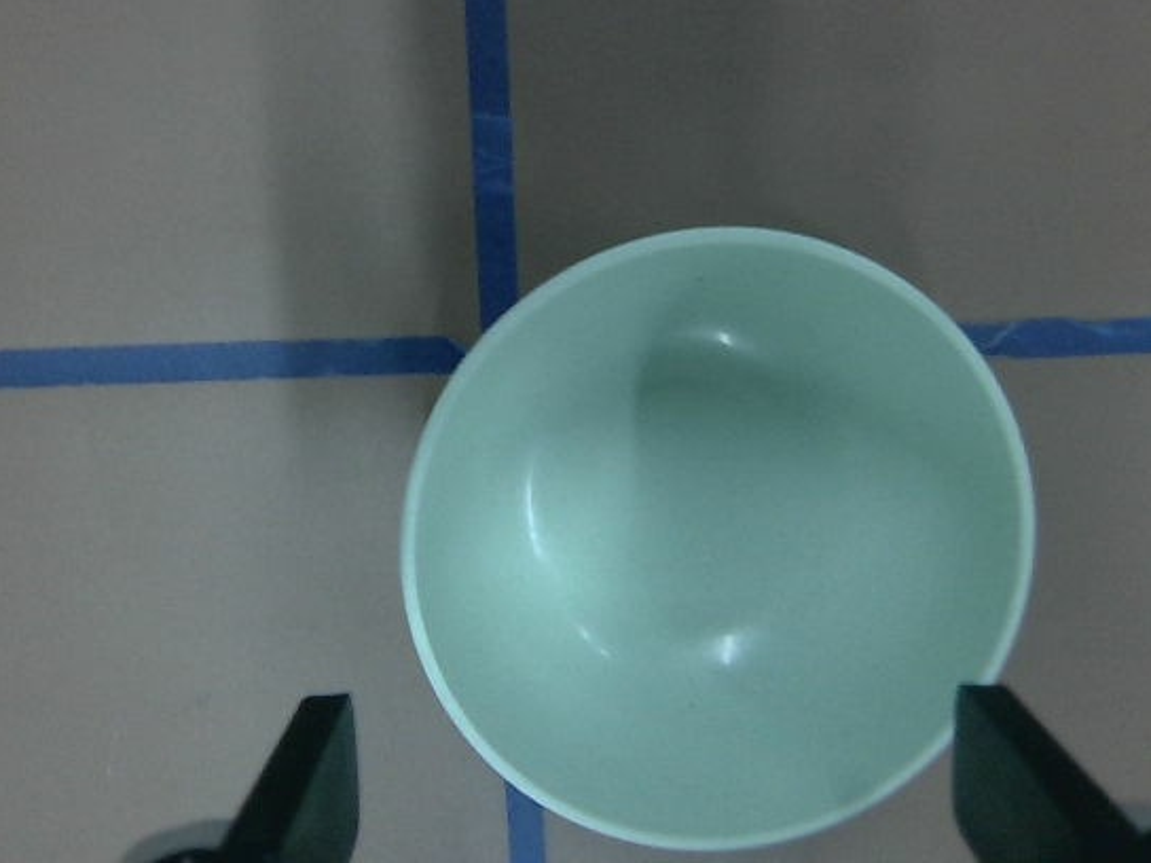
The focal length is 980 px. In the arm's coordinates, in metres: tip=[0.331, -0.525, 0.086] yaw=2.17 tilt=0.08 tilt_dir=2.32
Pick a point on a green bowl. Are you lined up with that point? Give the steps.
Green bowl: pixel (720, 512)
Spot straight below the gripper: (595, 546)
Offset right in the image: about 0.033 m
Offset up in the image: about 0.006 m
Image right, in the arm's axes = (cos(yaw), sin(yaw)) = (cos(2.17), sin(2.17)) = (-0.564, 0.826)
Image up, in the arm's axes = (-sin(yaw), cos(yaw)) = (-0.826, -0.564)
Move = offset right * image right + offset up * image up = 0.033 * (-0.564, 0.826) + 0.006 * (-0.826, -0.564) = (-0.024, 0.024) m
Goal = tip + move = (0.331, -0.525) + (-0.024, 0.024) = (0.307, -0.501) m
Length of the move = sqrt((-0.024)^2 + 0.024^2) = 0.034 m
Lined up (within 0.02 m)? 0.034 >= 0.02, so no
